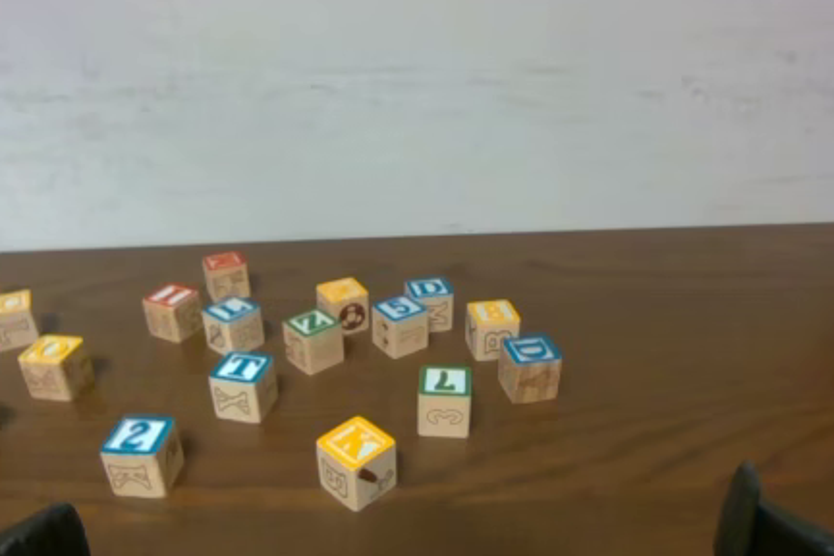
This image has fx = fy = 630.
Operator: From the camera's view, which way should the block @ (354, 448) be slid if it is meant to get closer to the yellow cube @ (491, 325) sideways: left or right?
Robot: right
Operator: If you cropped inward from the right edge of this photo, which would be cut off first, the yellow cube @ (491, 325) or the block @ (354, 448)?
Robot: the yellow cube
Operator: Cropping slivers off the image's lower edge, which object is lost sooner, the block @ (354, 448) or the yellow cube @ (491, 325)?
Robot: the block
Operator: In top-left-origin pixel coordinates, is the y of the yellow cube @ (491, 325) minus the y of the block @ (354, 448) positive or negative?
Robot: negative
